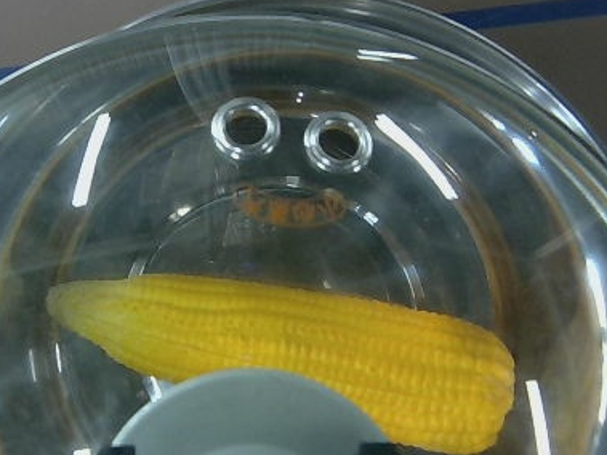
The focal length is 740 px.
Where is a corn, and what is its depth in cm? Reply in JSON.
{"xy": [431, 375], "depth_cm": 26.8}
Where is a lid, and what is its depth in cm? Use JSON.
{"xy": [353, 156], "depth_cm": 24.5}
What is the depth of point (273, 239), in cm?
27.7
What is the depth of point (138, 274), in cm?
28.5
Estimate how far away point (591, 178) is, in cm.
19.5
